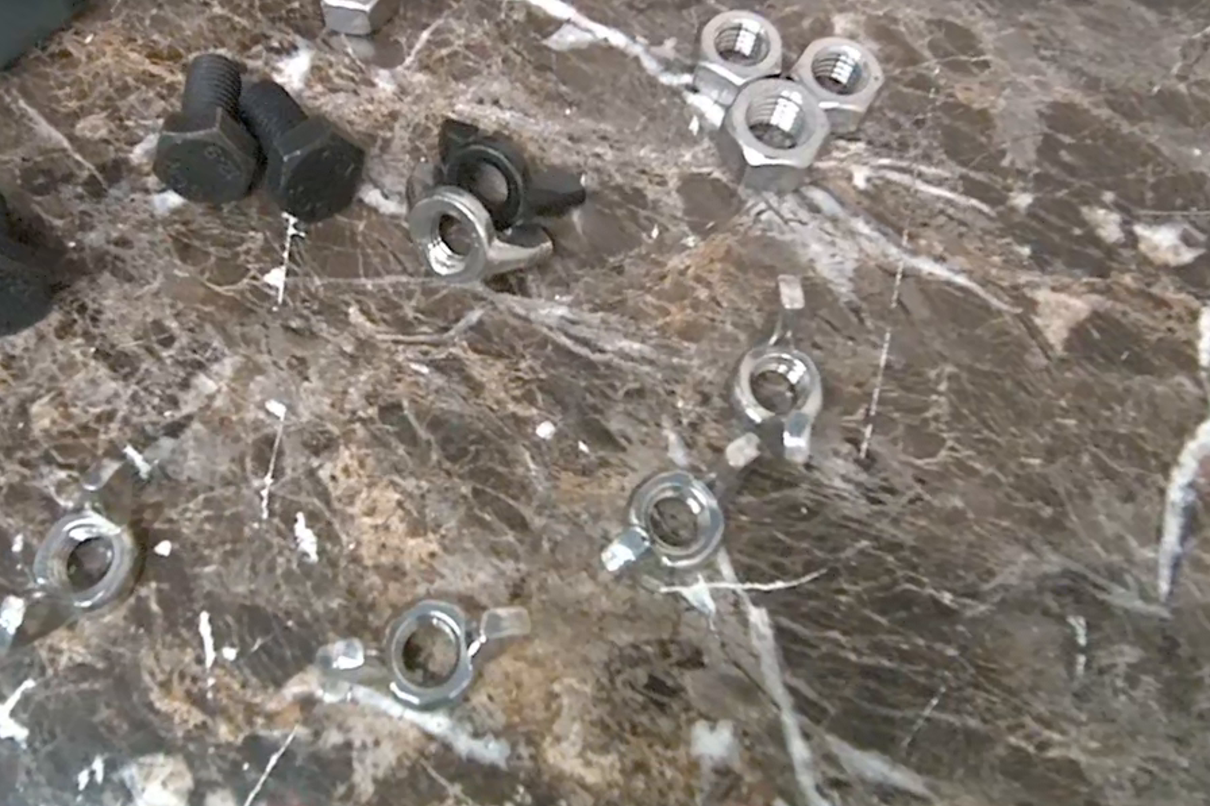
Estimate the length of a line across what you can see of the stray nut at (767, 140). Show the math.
Physical span ≈ 2.8 cm
Edge pixels: (742, 188), (798, 85)
Span in pixels = √((798 − 742)² + (188 − 85)²) = 117 px
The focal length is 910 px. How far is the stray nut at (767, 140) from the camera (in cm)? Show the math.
Distance = focal length × physical span / span in pixels = 910 × 2.8 / 117 = 21.8 cm
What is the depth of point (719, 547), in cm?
19.1
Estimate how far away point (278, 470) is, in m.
0.201
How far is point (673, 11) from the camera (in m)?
0.250
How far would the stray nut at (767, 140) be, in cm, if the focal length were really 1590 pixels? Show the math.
Distance = focal length × physical span / span in pixels = 1590 × 2.8 / 117 = 38.1 cm
